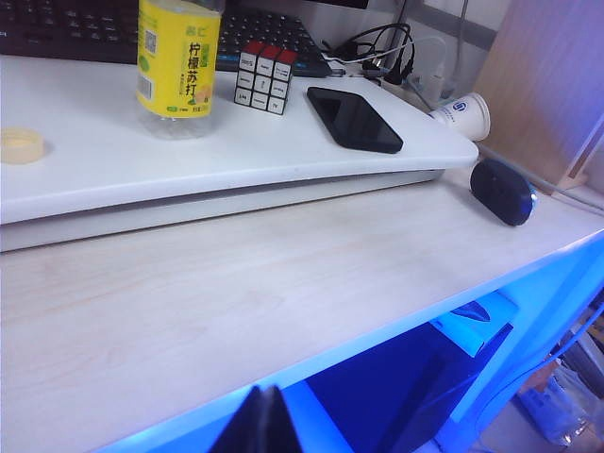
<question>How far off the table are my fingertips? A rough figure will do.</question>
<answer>The tips are 15 cm up.</answer>
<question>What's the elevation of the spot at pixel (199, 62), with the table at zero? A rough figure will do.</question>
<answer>It's 13 cm up.</answer>
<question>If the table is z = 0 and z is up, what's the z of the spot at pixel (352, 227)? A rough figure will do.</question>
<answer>Its height is 0 cm.</answer>
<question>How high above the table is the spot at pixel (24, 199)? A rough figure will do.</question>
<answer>Its height is 6 cm.</answer>
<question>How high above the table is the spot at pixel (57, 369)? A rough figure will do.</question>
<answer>It's 0 cm up.</answer>
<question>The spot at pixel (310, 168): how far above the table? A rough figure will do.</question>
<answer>Its height is 5 cm.</answer>
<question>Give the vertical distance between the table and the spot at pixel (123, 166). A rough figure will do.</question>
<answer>It's 6 cm up.</answer>
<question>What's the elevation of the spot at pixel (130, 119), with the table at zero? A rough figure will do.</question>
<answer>It's 6 cm up.</answer>
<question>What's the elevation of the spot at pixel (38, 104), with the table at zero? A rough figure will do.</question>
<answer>Its height is 6 cm.</answer>
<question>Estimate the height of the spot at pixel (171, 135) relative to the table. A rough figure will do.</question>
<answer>Its height is 6 cm.</answer>
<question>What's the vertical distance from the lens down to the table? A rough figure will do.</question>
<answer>It's 24 cm up.</answer>
